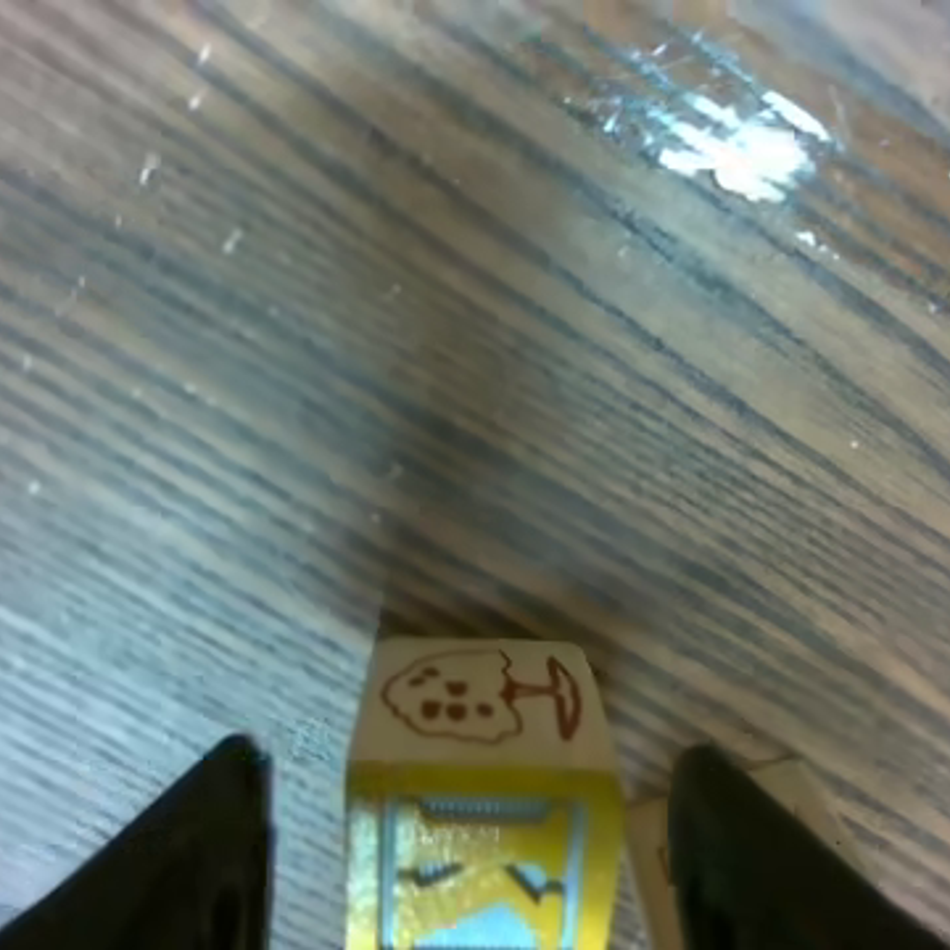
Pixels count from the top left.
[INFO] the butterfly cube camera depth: 9.3 centimetres
